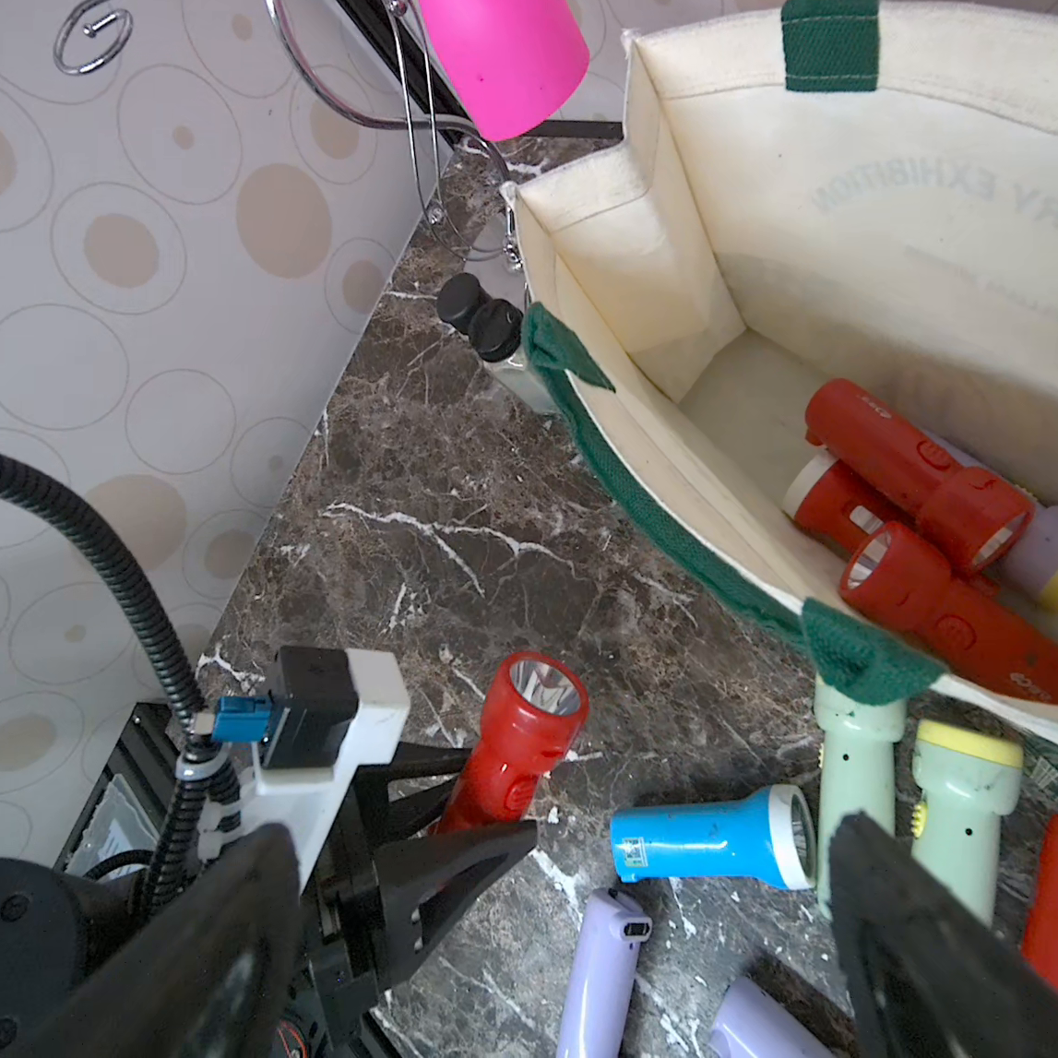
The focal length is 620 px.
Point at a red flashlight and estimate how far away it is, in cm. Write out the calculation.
Pixel: (538, 702)
Opposite edges: (487, 825), (555, 662)
Apparent size = √((555 − 487)² + (825 − 662)²) = 177 px
Real size ≈ 7.8 cm
Distance from the camera = focal length × real size / apparent size = 620 × 7.8 / 177 = 27.3 cm
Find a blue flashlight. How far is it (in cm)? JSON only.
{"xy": [753, 837], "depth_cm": 33.5}
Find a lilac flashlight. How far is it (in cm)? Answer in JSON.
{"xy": [611, 933], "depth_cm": 36.2}
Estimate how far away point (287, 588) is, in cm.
63.4
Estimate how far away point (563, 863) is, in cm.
42.1
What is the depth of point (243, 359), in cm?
66.3
